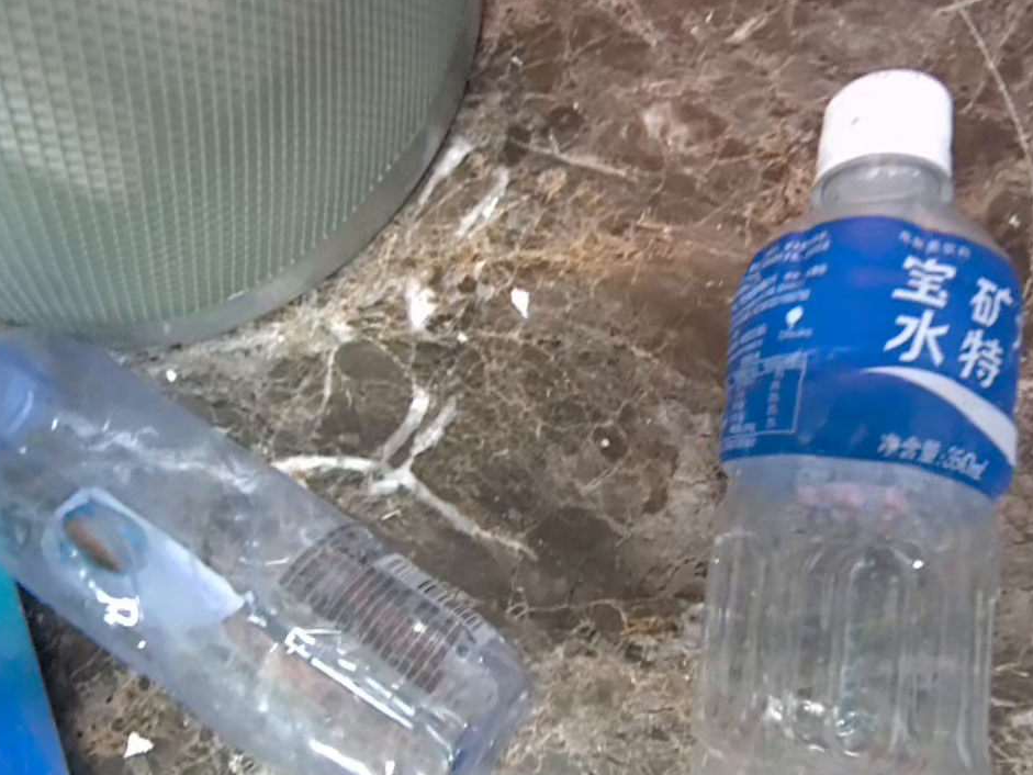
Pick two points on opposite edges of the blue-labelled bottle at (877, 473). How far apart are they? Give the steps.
Real size ~ 5.9 cm
Endpoints: (720, 462), (1009, 484)
Size in pixels = sqrt((1009 - 720)**2 + (484 - 462)**2) = 290 px
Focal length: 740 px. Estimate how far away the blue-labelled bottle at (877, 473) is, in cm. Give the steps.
Depth = focal length * real size / size in pixels = 740 * 5.9 / 290 = 15.1 cm
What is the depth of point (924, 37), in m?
0.218
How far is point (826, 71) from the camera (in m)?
0.220
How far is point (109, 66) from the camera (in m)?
0.143
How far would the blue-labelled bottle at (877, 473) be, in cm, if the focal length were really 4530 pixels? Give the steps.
Depth = focal length * real size / size in pixels = 4530 * 5.9 / 290 = 92.2 cm
